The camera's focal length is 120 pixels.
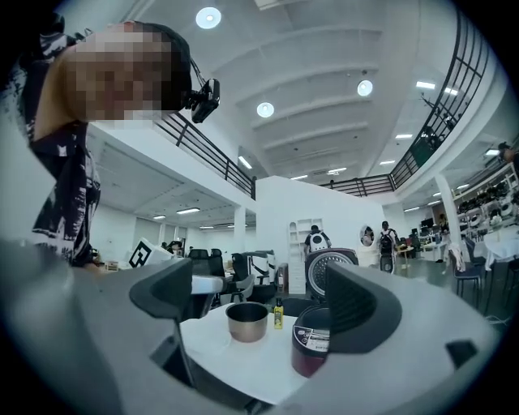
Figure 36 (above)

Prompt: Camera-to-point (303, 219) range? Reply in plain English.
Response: Depth: 3.42 metres.

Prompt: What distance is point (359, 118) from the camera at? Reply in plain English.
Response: Its depth is about 4.05 metres.

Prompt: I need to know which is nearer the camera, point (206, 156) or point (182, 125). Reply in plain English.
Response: Pretty sure it's point (182, 125).

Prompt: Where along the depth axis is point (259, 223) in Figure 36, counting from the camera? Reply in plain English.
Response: Close to 4.07 metres.

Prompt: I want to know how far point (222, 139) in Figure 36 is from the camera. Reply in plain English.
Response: I'd estimate 3.48 metres.

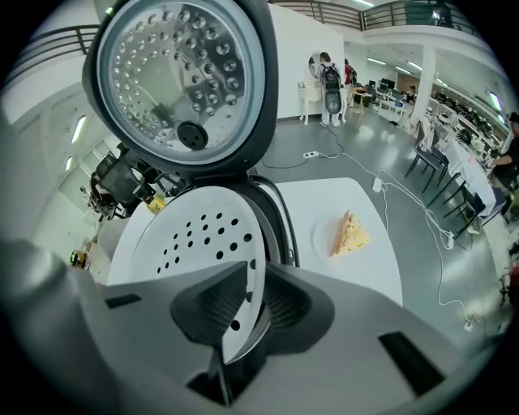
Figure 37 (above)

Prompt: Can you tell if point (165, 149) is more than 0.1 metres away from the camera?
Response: Yes.

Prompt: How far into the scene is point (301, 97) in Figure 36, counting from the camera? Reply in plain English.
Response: Somewhere near 3.69 metres.

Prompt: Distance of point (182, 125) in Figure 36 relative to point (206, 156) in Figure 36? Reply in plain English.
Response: approx 0.94 metres

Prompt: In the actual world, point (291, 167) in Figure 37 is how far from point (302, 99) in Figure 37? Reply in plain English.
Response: It's about 1.91 metres.

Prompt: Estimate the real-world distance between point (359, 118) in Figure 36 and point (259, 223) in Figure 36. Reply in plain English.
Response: Close to 6.58 metres.

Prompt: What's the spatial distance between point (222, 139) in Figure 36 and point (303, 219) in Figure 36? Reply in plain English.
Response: Approximately 3.49 metres.

